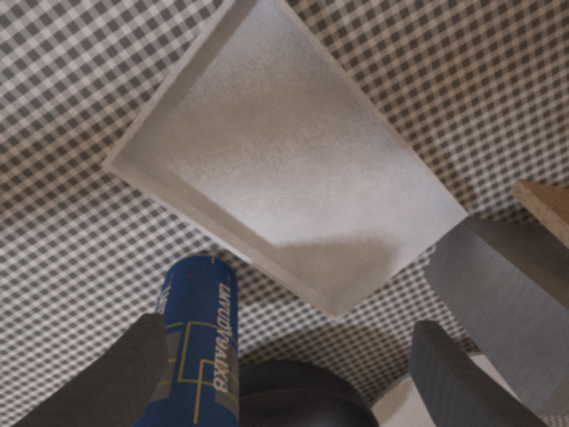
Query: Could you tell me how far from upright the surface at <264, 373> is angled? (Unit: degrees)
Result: Approx. 23 deg.
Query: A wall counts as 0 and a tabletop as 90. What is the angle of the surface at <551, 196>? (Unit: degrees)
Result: Approx. 12 deg.
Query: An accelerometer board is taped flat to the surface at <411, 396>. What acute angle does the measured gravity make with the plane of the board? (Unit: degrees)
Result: Approx. 90 deg.
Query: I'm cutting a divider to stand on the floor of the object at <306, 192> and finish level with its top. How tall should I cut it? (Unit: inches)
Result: Approx. 0.7 inches.
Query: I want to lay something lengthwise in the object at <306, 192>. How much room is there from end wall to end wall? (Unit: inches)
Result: Approx. 7.5 inches.
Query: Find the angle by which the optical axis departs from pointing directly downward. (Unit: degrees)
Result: Approx. 29 deg.
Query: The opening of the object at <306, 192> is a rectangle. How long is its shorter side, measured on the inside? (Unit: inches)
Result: Approx. 4.6 inches.
